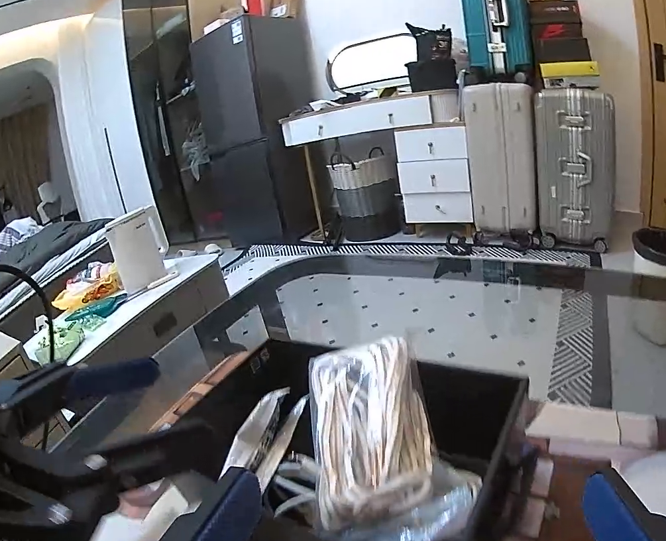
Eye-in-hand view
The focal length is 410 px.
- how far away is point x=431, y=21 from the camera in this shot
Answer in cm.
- The camera is 192.6 centimetres from point x=431, y=21.
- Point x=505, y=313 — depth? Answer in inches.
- Maybe 16.7 inches.
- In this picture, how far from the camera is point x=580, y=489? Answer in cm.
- Somewhere near 17.7 centimetres.
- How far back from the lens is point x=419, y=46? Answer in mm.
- Around 1697 millimetres.
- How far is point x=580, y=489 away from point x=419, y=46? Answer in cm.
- Looks like 194.9 centimetres.
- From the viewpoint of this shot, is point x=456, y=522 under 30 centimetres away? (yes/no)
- Yes.
